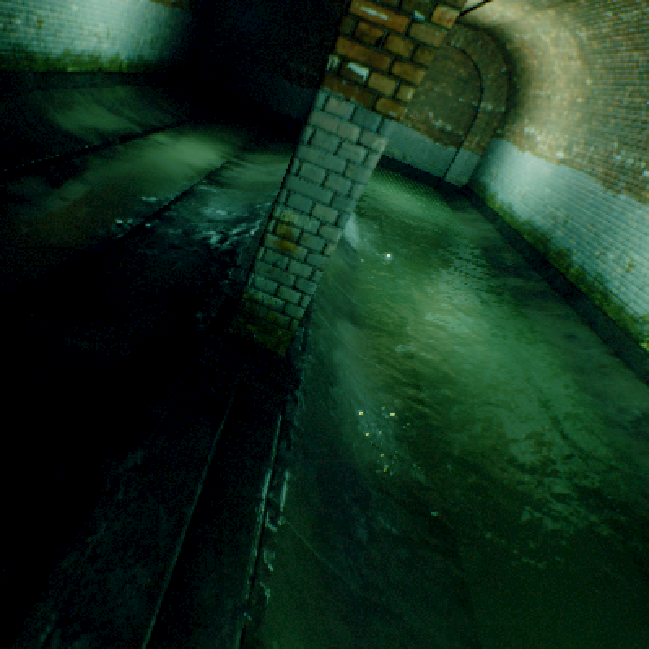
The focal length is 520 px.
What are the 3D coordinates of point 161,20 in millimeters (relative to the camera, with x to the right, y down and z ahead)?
(-3952, -7404, 11733)

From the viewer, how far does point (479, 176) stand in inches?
647

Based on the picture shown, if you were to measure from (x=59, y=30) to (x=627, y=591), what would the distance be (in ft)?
32.8

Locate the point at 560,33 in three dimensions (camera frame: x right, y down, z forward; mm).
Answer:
(4734, -5987, 11026)

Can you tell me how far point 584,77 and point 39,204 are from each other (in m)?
10.6

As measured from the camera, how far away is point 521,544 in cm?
406

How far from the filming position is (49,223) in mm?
5061

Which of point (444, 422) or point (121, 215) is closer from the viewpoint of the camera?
point (444, 422)

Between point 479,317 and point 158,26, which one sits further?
point 158,26

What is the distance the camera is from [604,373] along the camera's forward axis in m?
7.21

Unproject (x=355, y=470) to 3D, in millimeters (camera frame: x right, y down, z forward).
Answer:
(177, 949, 3562)

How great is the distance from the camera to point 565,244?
33.6 ft

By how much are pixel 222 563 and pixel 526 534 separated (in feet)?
9.08

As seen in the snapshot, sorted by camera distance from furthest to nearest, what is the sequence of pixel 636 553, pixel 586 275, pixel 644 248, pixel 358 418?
pixel 586 275, pixel 644 248, pixel 636 553, pixel 358 418

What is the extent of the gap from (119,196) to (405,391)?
4410 millimetres

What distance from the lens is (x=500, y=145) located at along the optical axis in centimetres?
1562

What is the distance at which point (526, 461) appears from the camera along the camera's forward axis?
5118 millimetres

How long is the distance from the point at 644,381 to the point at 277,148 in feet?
30.7

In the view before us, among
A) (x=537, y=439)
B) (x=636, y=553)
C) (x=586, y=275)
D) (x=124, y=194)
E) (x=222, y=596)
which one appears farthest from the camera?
(x=586, y=275)

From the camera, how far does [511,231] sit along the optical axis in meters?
12.4

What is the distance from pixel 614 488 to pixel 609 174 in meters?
6.56

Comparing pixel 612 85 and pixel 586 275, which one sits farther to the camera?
pixel 612 85

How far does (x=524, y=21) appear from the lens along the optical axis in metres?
12.1
